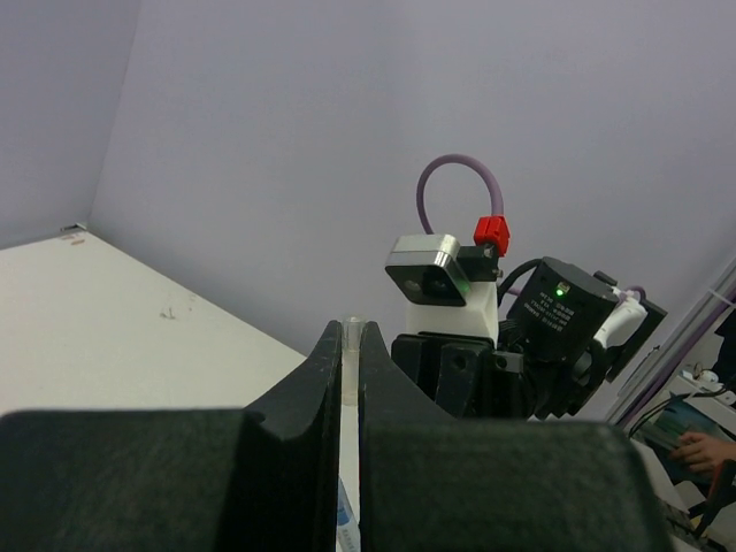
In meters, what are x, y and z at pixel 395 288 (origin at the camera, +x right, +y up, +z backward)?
(0.035, -0.015, -0.795)

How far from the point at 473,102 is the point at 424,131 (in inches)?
3.29

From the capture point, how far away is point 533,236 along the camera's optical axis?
71.2cm

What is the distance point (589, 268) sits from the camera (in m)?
0.705

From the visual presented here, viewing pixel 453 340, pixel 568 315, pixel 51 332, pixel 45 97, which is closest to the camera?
pixel 453 340

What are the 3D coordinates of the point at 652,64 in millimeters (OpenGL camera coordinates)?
(384, 297, -613)

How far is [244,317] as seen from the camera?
868mm

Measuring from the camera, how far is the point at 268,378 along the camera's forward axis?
712 millimetres

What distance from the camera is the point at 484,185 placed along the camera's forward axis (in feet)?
2.328

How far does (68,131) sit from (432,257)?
2.528 ft

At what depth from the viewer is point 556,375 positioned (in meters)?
0.339

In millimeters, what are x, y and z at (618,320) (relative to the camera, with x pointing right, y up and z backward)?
(258, -43, -473)

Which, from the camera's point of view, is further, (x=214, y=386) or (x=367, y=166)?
(x=367, y=166)

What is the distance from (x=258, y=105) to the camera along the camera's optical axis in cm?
75.8

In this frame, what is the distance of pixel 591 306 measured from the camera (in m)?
0.282

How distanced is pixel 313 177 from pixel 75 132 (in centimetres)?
41.1

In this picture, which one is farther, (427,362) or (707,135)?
(707,135)

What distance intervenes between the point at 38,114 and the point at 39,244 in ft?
0.689

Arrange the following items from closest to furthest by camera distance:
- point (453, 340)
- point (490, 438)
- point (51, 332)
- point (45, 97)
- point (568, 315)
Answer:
point (490, 438), point (453, 340), point (568, 315), point (51, 332), point (45, 97)

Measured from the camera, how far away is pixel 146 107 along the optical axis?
803 mm

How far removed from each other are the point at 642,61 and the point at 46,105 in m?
0.876

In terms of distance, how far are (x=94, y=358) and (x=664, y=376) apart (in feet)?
2.749

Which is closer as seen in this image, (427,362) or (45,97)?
(427,362)
